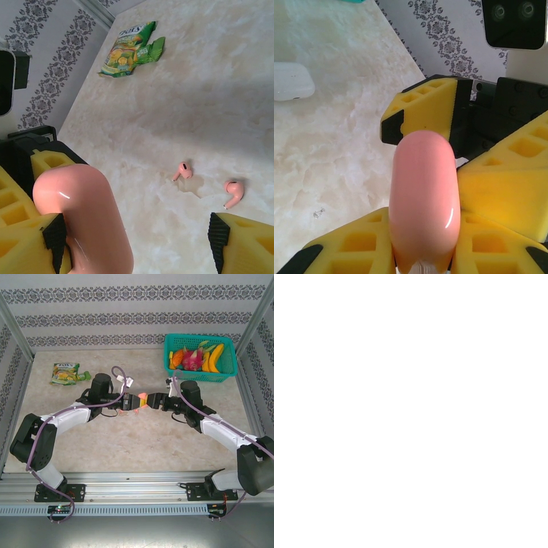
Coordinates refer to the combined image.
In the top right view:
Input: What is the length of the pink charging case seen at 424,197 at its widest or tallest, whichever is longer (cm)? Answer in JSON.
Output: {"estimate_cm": 3.8}
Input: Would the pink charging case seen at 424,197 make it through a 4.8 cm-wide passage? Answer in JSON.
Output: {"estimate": true}
